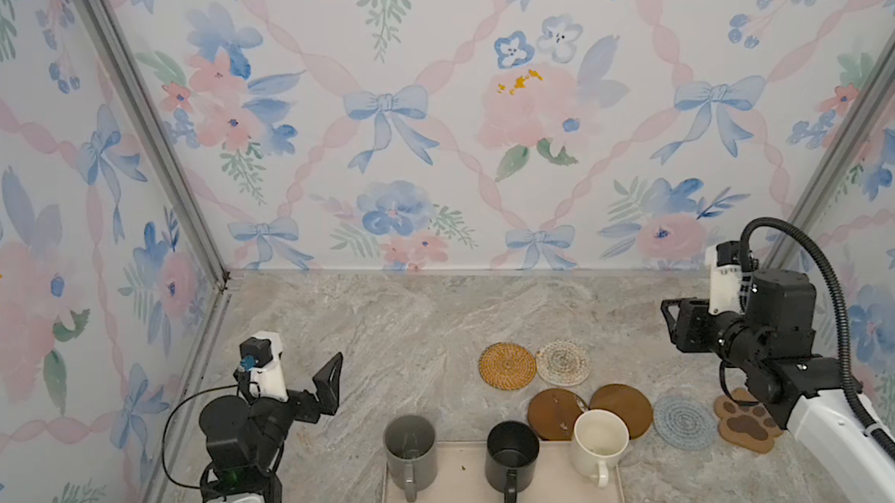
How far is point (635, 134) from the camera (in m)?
1.02
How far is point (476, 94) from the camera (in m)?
0.96
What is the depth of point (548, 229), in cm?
118.2
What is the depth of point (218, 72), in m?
0.93
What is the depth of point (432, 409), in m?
1.03
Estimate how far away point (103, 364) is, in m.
0.89
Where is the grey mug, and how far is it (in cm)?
(410, 440), 87.8 cm
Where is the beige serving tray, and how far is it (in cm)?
(560, 498), 92.5 cm
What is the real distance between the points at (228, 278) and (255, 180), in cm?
26.2
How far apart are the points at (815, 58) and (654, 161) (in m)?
0.28
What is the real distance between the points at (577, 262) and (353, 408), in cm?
57.5
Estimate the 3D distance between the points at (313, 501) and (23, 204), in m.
0.56
